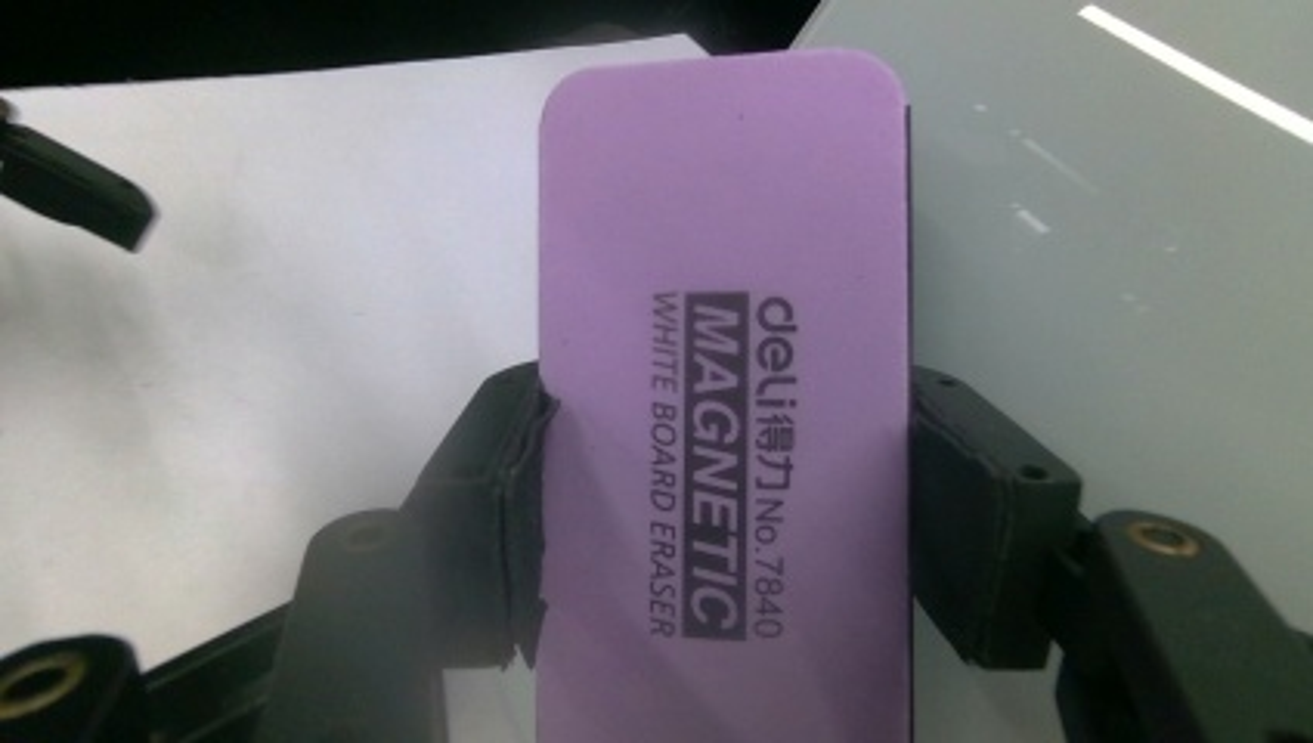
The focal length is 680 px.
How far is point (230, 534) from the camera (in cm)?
21.2
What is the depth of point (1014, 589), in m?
0.069
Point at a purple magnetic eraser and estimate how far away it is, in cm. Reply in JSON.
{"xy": [723, 351], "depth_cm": 8.4}
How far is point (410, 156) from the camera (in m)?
0.340
